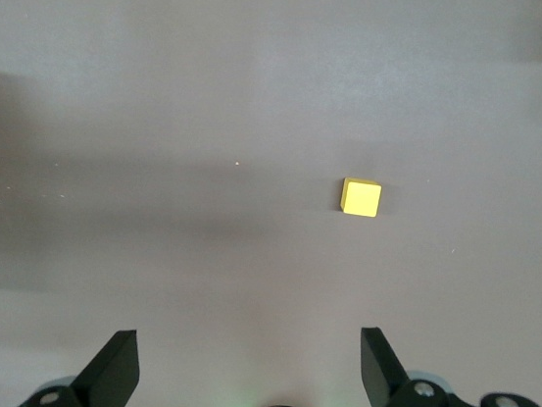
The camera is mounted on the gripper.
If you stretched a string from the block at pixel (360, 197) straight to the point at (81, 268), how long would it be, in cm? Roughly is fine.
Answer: ~51 cm
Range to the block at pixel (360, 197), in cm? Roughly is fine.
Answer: ~58 cm
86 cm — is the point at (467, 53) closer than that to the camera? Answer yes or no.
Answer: yes
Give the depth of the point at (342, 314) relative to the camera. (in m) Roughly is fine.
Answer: ~0.68 m
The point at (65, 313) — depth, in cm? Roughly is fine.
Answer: ~72 cm
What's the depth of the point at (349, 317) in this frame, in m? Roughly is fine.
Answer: ~0.68 m
